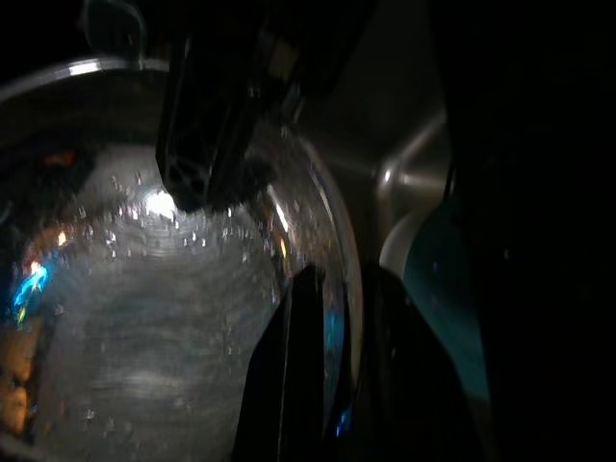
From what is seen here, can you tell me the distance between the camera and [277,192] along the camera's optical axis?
0.426 feet

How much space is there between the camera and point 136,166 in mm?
144

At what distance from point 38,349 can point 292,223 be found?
0.095 metres

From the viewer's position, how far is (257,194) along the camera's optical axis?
5.36 inches

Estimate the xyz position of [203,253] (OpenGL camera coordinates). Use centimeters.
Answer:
(-3.8, -0.9, -13.8)

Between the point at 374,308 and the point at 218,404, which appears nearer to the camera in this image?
the point at 374,308

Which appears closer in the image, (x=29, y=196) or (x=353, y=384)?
(x=353, y=384)

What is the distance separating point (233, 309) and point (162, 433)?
0.142 ft

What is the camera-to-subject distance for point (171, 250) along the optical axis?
13.9 centimetres

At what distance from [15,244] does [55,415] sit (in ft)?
0.207

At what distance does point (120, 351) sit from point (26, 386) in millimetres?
29

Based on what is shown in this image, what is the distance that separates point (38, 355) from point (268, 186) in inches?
3.75

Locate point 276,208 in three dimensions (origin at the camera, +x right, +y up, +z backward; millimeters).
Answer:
(-11, 7, -133)

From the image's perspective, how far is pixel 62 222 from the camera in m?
0.145

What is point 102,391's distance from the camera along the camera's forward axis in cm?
12.6

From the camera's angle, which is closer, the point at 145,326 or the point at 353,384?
the point at 353,384

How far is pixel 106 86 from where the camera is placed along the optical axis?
0.118 metres

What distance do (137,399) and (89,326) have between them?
1.23 inches

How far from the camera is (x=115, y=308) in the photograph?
0.137 metres

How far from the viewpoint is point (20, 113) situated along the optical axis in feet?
0.417

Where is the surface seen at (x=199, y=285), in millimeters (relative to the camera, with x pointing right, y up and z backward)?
(-39, -20, -138)
